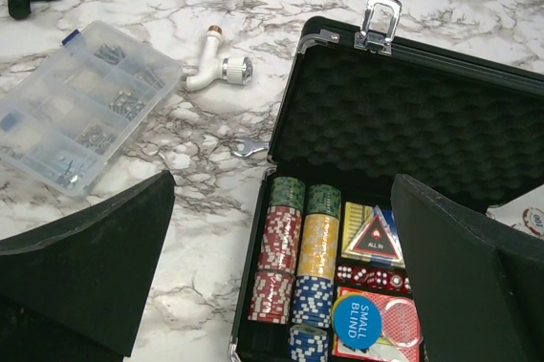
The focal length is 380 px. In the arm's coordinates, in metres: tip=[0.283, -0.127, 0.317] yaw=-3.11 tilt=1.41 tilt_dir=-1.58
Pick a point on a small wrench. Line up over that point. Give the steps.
Small wrench: at (251, 146)
Spot straight below the gripper: (234, 292)
Gap right in the picture ≈ 0.009 m
Gap up in the picture ≈ 0.177 m
Picture right, in the arm's axes = (cos(yaw), sin(yaw)) = (cos(-3.11), sin(-3.11)) = (-1.000, -0.032)
Picture up, in the arm's axes = (-sin(yaw), cos(yaw)) = (0.032, -1.000)
Move = gap right × picture right + gap up × picture up = 0.009 × (-1.000, -0.032) + 0.177 × (0.032, -1.000) = (-0.003, -0.177) m
Goal = tip + move = (0.283, -0.127) + (-0.003, -0.177) = (0.280, -0.304) m
Length of the move = √((-0.003)² + (-0.177)²) = 0.177 m
Already lined up (within 0.02 m)? 0.177 ≥ 0.02, so no
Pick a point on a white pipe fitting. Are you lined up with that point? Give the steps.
White pipe fitting: at (234, 71)
Spot straight below the gripper: (234, 292)
Gap right in the picture ≈ -0.022 m
Gap up in the picture ≈ 0.271 m
Picture right, in the arm's axes = (cos(yaw), sin(yaw)) = (cos(-3.11), sin(-3.11)) = (-1.000, -0.032)
Picture up, in the arm's axes = (-sin(yaw), cos(yaw)) = (0.032, -1.000)
Move = gap right × picture right + gap up × picture up = -0.022 × (-1.000, -0.032) + 0.271 × (0.032, -1.000) = (0.031, -0.270) m
Goal = tip + move = (0.283, -0.127) + (0.031, -0.270) = (0.314, -0.397) m
Length of the move = √(0.031² + (-0.270)²) = 0.272 m
Lined up (within 0.02 m)? 0.272 ≥ 0.02, so no
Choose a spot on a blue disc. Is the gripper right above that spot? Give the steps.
Blue disc: at (358, 321)
Spot straight below the gripper: (234, 292)
Gap right in the picture ≈ 0.123 m
Gap up in the picture ≈ -0.030 m
Picture right, in the arm's axes = (cos(yaw), sin(yaw)) = (cos(-3.11), sin(-3.11)) = (-1.000, -0.032)
Picture up, in the arm's axes = (-sin(yaw), cos(yaw)) = (0.032, -1.000)
Move = gap right × picture right + gap up × picture up = 0.123 × (-1.000, -0.032) + (-0.030) × (0.032, -1.000) = (-0.124, 0.026) m
Goal = tip + move = (0.283, -0.127) + (-0.124, 0.026) = (0.159, -0.101) m
Length of the move = √((-0.124)² + 0.026²) = 0.127 m
Lined up (within 0.02 m)? 0.127 ≥ 0.02, so no
